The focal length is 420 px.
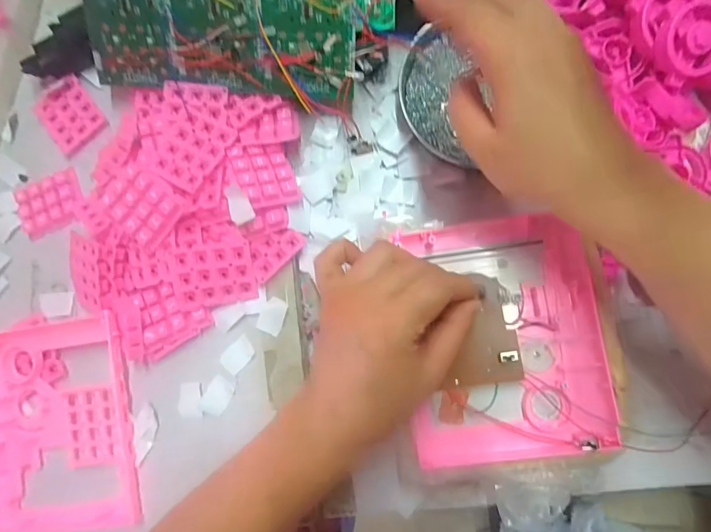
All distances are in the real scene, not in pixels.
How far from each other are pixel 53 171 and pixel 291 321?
26.3cm

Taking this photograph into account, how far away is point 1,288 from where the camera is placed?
0.399m

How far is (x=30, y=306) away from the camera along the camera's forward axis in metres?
0.391

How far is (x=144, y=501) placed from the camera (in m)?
0.337

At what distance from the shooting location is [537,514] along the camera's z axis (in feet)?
0.887

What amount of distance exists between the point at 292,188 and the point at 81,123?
21.4 centimetres

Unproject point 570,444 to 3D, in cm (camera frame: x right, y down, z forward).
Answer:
(14.2, 11.8, 26.7)

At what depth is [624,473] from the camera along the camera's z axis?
0.290 m

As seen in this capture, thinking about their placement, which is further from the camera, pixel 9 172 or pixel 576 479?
pixel 9 172

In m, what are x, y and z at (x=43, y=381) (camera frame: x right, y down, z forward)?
(-0.260, 0.097, 0.366)

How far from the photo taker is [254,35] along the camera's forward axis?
1.088 ft

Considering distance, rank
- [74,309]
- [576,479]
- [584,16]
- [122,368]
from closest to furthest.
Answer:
[576,479] → [584,16] → [122,368] → [74,309]

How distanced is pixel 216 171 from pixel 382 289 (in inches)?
7.29

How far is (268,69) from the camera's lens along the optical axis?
34.3cm

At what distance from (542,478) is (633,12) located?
0.332 meters

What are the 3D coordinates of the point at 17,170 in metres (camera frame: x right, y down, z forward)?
(-0.308, -0.088, 0.406)

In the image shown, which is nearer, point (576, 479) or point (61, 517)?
point (576, 479)

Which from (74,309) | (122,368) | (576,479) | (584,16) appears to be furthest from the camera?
(74,309)

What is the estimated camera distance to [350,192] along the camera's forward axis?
13.95 inches

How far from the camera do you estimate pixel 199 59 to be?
0.349 metres

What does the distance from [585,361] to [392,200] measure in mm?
188

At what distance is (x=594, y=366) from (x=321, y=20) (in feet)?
1.040

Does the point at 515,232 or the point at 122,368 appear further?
the point at 122,368
